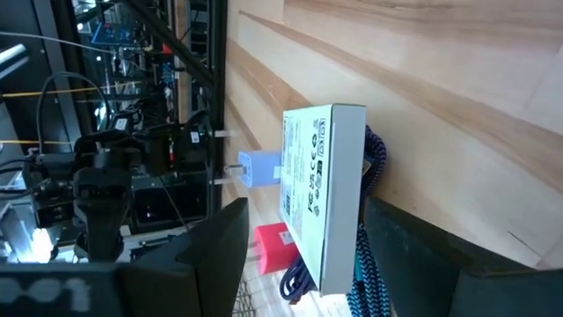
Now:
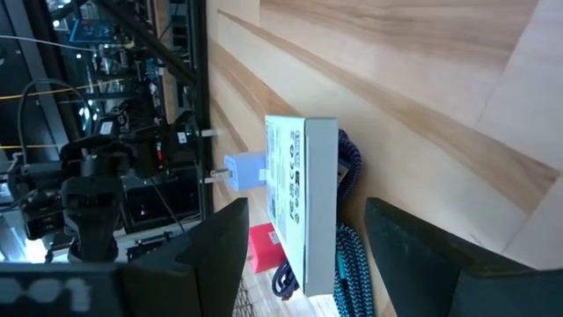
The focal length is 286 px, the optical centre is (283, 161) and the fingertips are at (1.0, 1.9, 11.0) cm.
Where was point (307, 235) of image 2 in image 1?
[327, 227]
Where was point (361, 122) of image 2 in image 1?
[388, 115]
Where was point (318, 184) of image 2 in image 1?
[341, 174]
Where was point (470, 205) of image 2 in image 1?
[510, 200]
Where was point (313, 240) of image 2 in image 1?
[332, 234]
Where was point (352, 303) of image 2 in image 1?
[368, 307]
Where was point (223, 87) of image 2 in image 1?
[239, 87]
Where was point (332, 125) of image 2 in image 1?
[360, 112]
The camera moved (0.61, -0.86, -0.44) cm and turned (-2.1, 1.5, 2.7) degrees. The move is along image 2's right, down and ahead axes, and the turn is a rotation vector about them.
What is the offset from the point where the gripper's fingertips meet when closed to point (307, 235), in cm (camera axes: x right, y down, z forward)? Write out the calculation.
Match in image 1: (327, 227)
Lens distortion: small
With the camera's turn undone = (327, 227) rotated by (2.1, -1.5, -2.7) degrees = (322, 214)
Shift in y = 214 - 235 = -21 px
Pixels from centre = 214 - 161 = 53 px
Depth = (focal length · move down - pixels from centre · move ahead) / shift = (286 · (-0.86) - 53 · (-0.44)) / (-21) = (-245.96 - (-23.32)) / (-21) = -222.64 / (-21) = 10.6 cm
Right of the camera = (x - centre x) · depth / focal length = (307 - 283) · 10.6 / 286 = 0.9 cm
Down from the camera = (y - centre y) · depth / focal length = (235 - 161) · 10.6 / 286 = 2.7 cm
From the fingertips = (right, down, depth) - fingertips = (0.9, 2.7, 10.6) - (1.0, 1.9, 11.0) = (-0.1, 0.8, -0.4) cm
Would closing now pinch that exact spot? yes
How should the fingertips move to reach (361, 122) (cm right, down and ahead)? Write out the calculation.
Match in image 1: (388, 115)
Lens distortion: small
With the camera's turn undone = (388, 115) rotated by (2.1, -1.5, -2.7) degrees = (378, 100)
Shift in y = 100 - 122 = -22 px
Pixels from centre = 100 - 161 = -61 px
Depth = (focal length · move down - pixels from centre · move ahead) / shift = (286 · (-0.86) - (-61) · (-0.44)) / (-22) = (-245.96 - 26.84) / (-22) = -272.8 / (-22) = 12.4 cm
Right of the camera = (x - centre x) · depth / focal length = (361 - 283) · 12.4 / 286 = 3.4 cm
Down from the camera = (y - centre y) · depth / focal length = (122 - 161) · 12.4 / 286 = -1.7 cm
From the fingertips = (right, down, depth) - fingertips = (3.4, -1.7, 12.4) - (1.0, 1.9, 11.0) = (2.4, -3.6, 1.4) cm
Would closing now pinch that exact spot? no
